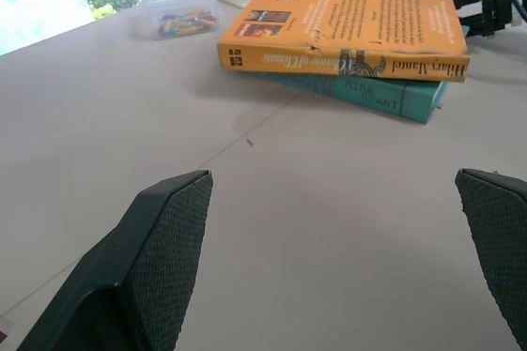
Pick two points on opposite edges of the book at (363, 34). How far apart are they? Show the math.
Actual size ≈ 23.4 cm
Edges: (228, 28), (464, 39)
Size in pixels = sqrt((464 - 228)^2 + (39 - 28)^2) = 236 px
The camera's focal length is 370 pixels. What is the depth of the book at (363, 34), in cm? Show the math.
Distance = focal length * actual size / size in pixels = 370 * 23.4 / 236 = 36.7 cm
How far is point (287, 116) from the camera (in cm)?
35.0
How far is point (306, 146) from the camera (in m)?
0.318
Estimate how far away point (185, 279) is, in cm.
8.1
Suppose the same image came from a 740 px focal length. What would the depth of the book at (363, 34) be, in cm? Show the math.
Distance = focal length * actual size / size in pixels = 740 * 23.4 / 236 = 73.4 cm
